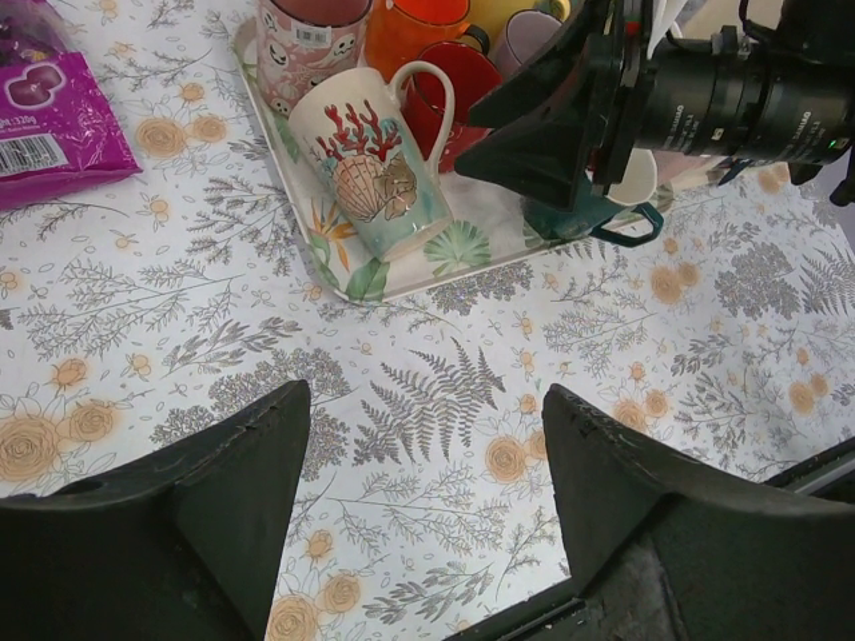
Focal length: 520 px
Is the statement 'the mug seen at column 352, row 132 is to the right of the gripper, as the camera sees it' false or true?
False
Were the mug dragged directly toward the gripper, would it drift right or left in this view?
Right
